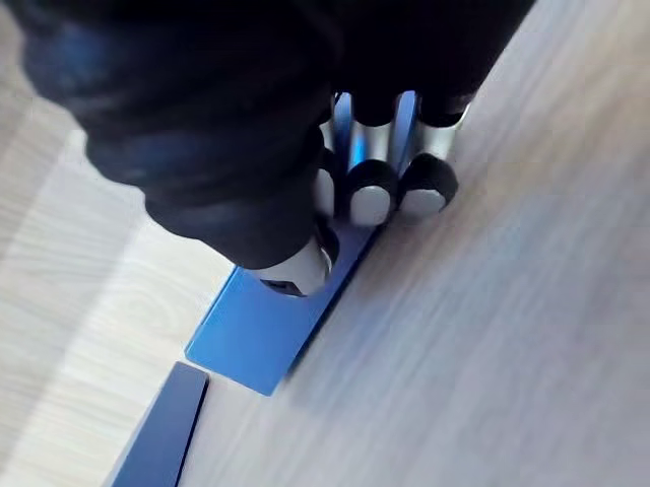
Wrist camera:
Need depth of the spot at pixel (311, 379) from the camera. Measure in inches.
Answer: The depth is 6.5 inches.
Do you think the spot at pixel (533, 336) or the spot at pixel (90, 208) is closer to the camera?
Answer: That's the spot at pixel (533, 336).
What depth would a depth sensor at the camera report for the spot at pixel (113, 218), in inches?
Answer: 13.3 inches.
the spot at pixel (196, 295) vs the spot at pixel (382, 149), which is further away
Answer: The spot at pixel (196, 295) is more distant.
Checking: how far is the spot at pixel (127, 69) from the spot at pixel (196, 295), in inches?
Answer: Roughly 14.2 inches.
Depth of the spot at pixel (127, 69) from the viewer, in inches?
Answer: Its depth is about 1.5 inches.
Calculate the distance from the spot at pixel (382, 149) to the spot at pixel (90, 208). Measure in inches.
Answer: 13.8 inches
